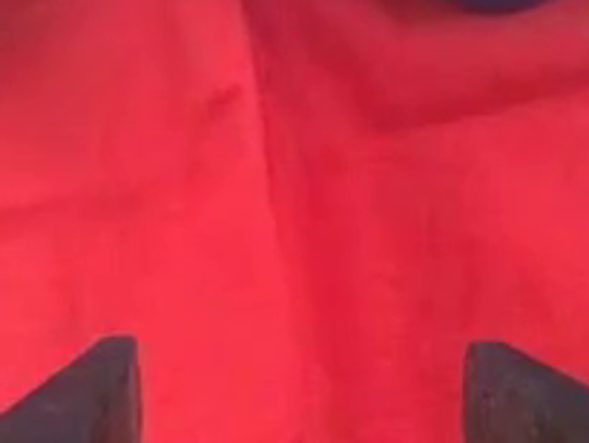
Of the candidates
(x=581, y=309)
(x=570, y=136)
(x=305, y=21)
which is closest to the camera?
(x=581, y=309)

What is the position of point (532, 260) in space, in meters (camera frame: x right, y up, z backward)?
(0.050, -0.008, -0.199)

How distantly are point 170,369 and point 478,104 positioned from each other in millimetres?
97

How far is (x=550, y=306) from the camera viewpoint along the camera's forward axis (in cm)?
19.2

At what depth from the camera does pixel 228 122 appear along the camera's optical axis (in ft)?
0.799

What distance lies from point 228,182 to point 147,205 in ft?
0.071

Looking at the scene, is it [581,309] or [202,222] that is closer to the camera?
[581,309]

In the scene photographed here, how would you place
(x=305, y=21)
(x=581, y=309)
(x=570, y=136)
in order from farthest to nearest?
1. (x=305, y=21)
2. (x=570, y=136)
3. (x=581, y=309)

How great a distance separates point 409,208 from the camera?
21.5 cm

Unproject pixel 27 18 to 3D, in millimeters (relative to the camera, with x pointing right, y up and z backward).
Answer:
(-85, 65, -291)

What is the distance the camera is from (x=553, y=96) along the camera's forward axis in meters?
0.224

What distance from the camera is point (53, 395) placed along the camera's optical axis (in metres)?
0.084

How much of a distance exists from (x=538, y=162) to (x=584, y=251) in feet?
0.084

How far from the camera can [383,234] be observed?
21.2 centimetres

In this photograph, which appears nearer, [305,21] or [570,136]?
[570,136]

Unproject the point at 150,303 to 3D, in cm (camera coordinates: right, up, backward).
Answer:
(-3.4, -1.9, -21.7)

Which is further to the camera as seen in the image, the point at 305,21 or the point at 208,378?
the point at 305,21

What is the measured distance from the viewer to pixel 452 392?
0.186m

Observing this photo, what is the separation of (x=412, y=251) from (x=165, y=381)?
0.202ft

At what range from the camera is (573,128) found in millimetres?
217

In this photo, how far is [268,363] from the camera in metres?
0.200

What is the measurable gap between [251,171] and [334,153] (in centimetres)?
2.1

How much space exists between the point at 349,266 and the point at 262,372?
3.1cm
